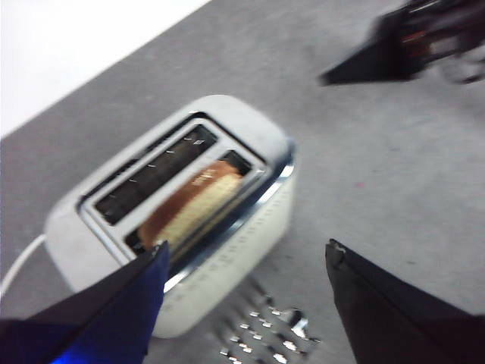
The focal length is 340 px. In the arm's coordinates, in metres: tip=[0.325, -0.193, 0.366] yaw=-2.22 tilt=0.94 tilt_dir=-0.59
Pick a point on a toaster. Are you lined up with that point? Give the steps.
Toaster: at (93, 224)
Going straight down, the gripper lands at: (274, 359)
Gap right in the image ≈ -0.165 m
Gap up in the image ≈ 0.100 m
Image right, in the arm's axes = (cos(yaw), sin(yaw)) = (cos(-2.22), sin(-2.22)) = (-0.605, -0.797)
Image up, in the arm's axes = (-sin(yaw), cos(yaw)) = (0.797, -0.605)
Move = gap right · image right + gap up · image up = -0.165 · (-0.605, -0.797) + 0.100 · (0.797, -0.605) = (0.180, 0.071) m
New position = tip + move = (0.325, -0.193) + (0.180, 0.071) = (0.505, -0.122) m
Length of the move = √(0.180² + 0.071²) = 0.193 m
Lined up (within 0.02 m)? 0.193 ≥ 0.02, so no
